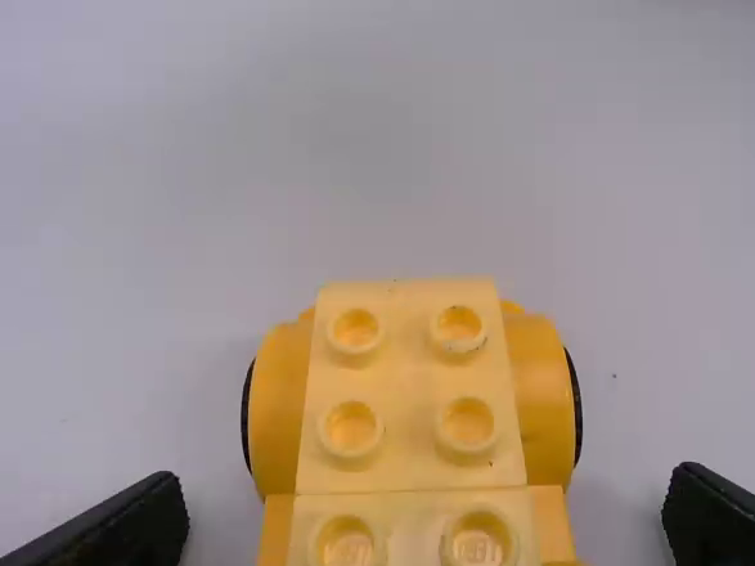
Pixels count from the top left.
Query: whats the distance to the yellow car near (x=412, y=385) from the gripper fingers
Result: approx 30 millimeters
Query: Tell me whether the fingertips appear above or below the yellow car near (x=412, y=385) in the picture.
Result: below
